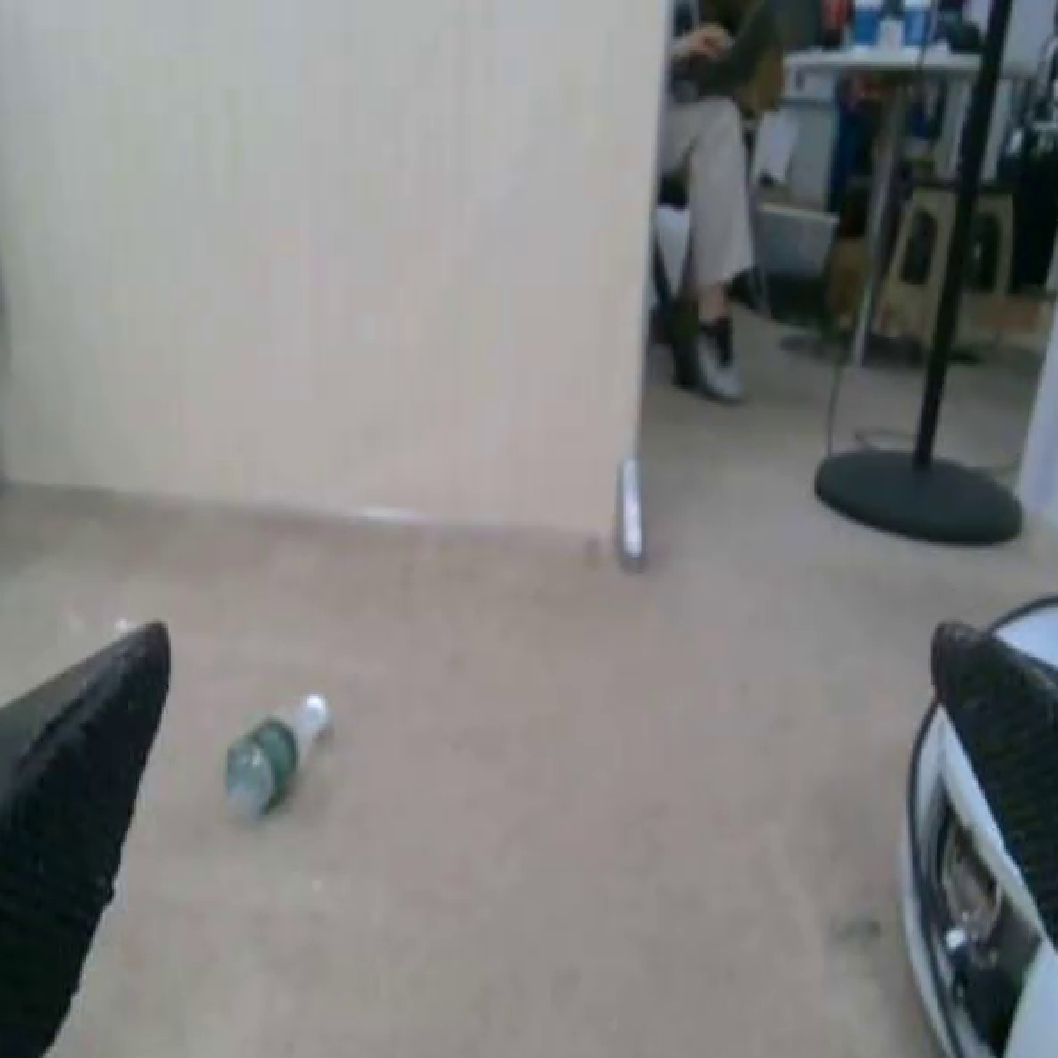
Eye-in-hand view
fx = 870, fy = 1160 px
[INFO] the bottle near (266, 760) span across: 7.3 cm.
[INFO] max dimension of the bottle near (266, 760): 15.3 cm.
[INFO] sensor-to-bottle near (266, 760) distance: 91.6 cm.
